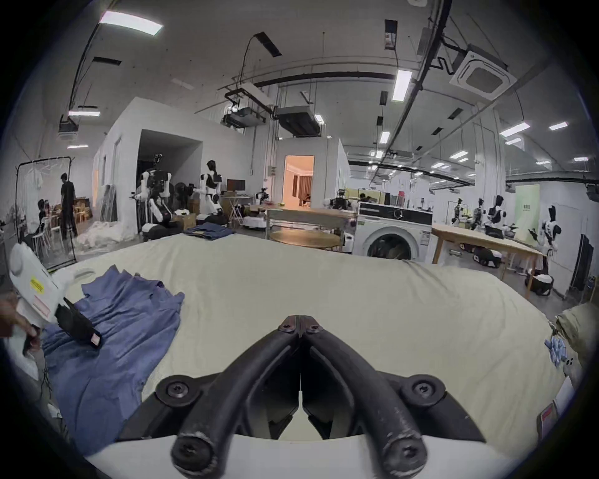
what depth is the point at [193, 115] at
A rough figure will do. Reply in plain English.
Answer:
It's about 3.5 metres away.
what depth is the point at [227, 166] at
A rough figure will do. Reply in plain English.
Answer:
It's about 5.1 metres away.
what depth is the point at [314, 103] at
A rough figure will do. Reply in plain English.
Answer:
It's about 6.2 metres away.
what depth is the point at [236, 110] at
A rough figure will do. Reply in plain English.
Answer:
It's about 4.5 metres away.
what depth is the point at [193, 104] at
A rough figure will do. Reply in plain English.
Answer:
It's about 4.6 metres away.
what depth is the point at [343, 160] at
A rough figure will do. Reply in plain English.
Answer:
It's about 6.7 metres away.
